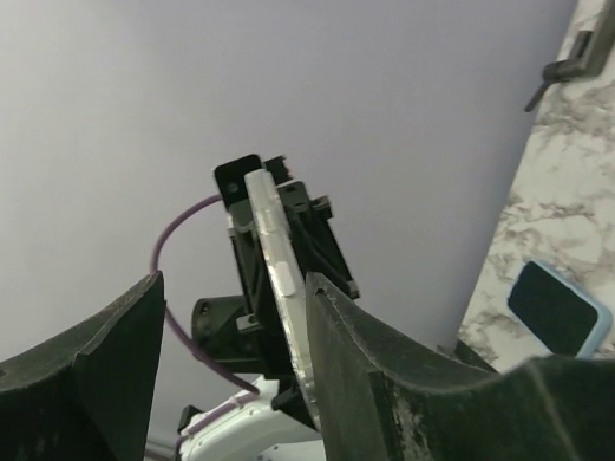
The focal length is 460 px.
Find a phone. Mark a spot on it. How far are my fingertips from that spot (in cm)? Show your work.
Where the fingertips would meet: at (233, 285), depth ≈ 14.9 cm
Phone: at (558, 312), depth ≈ 51.3 cm
Forward = object depth - fingertip depth = 51.3 - 14.9 = 36.4 cm
Right of the fingertips ≈ 35.0 cm
Down from the fingertips ≈ 7.9 cm
Total distance = √(forward² + right² + down²) = √(36.4² + 35.0² + 7.9²) = 51.1 cm
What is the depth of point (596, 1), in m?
0.623
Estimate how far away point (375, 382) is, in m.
0.067
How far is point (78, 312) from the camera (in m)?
0.765
